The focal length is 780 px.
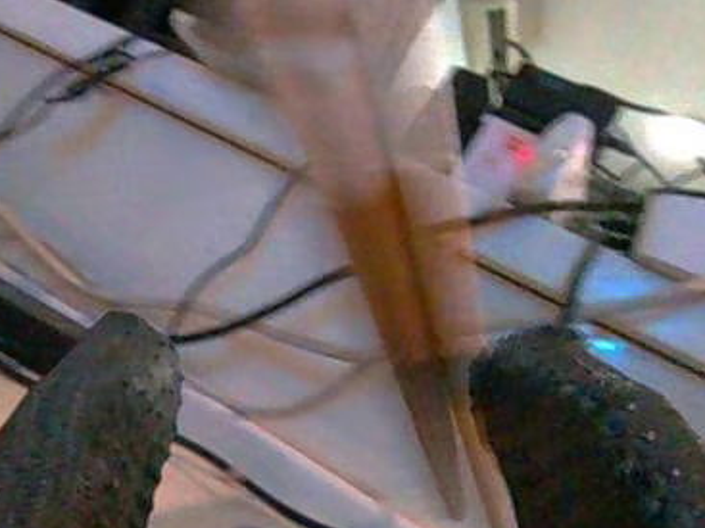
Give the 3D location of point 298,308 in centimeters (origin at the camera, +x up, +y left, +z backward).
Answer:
(-3.0, 3.7, -50.8)

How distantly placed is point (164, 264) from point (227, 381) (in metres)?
0.094

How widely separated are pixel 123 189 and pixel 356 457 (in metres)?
0.254

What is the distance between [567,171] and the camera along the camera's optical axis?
1.622ft

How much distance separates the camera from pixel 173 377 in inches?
3.88

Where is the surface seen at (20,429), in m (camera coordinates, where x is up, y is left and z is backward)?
(-0.016, 0.032, -0.072)

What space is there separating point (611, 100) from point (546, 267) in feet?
0.472

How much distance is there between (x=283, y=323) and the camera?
0.508m

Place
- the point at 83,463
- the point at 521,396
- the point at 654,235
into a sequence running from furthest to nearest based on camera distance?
1. the point at 654,235
2. the point at 521,396
3. the point at 83,463

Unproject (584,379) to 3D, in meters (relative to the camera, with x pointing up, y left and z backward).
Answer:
(-0.013, -0.025, -0.085)

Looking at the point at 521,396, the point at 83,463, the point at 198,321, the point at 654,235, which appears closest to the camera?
the point at 83,463

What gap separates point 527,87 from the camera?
1.839ft

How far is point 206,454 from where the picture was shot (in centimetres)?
47.7

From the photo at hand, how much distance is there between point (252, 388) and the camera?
518mm

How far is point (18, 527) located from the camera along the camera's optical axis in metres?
0.060

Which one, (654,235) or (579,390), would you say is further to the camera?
(654,235)

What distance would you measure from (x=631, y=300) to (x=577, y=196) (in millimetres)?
89

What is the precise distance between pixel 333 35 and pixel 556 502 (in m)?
0.054

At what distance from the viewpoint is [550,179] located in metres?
0.488

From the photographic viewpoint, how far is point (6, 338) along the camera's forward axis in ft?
1.599

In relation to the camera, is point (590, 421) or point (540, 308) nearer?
point (590, 421)

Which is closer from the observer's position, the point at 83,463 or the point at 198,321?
the point at 83,463
